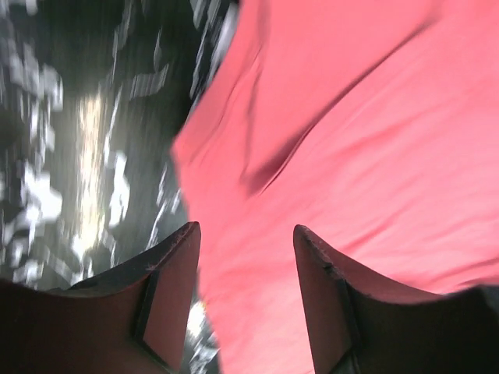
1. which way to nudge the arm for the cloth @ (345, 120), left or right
Right!
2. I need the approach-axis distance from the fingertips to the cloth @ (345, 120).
About 0.124 meters.
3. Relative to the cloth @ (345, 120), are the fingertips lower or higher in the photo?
Lower.
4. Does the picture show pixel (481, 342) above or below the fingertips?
Below.
